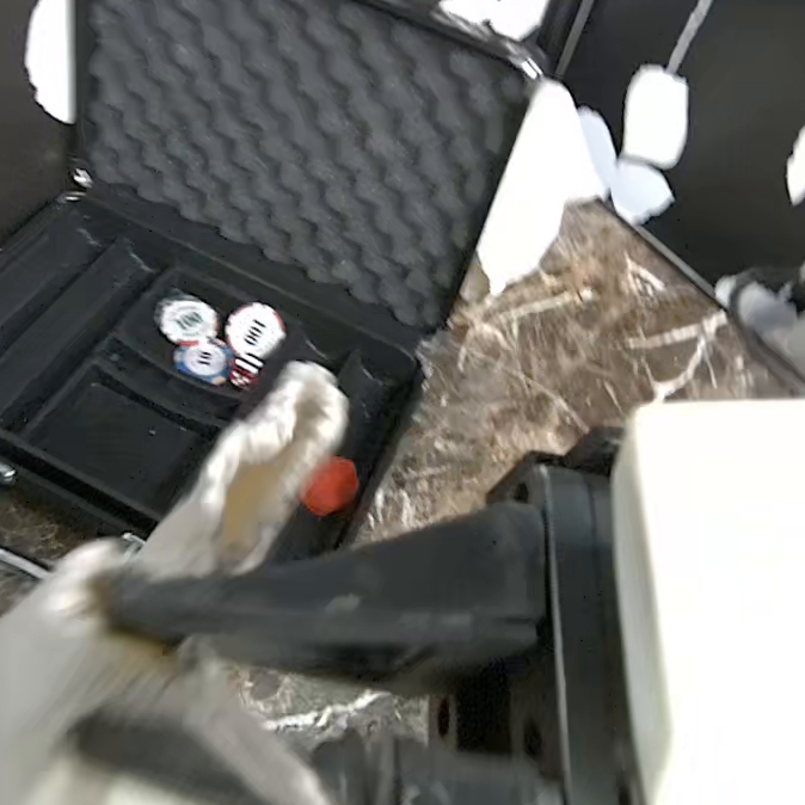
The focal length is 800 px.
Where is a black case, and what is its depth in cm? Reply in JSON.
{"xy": [292, 118], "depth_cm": 51.8}
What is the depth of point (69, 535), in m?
0.46
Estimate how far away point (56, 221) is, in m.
0.59
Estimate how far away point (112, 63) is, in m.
0.55
